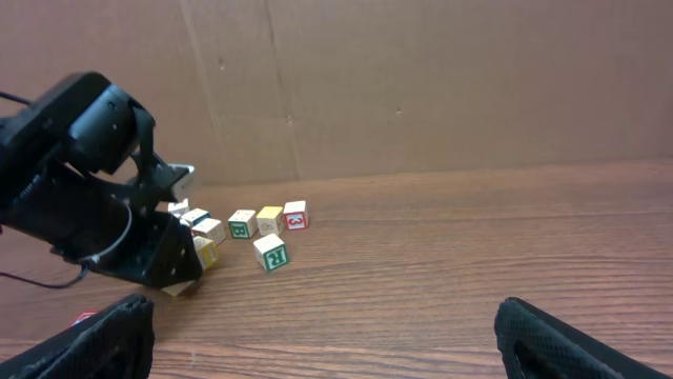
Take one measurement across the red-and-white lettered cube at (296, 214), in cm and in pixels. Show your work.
Actual size ~ 3.9 cm
Edge pixels: (295, 201), (297, 228)
Size in the image = sqrt((297 - 295)**2 + (228 - 201)**2) = 27 px
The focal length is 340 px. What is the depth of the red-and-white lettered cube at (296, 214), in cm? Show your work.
Depth = focal length * actual size / size in the image = 340 * 3.9 / 27 = 49.1 cm
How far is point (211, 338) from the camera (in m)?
0.332
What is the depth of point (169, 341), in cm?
33.4
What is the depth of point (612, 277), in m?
0.335
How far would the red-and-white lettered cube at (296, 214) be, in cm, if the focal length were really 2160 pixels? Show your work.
Depth = focal length * actual size / size in the image = 2160 * 3.9 / 27 = 312.0 cm
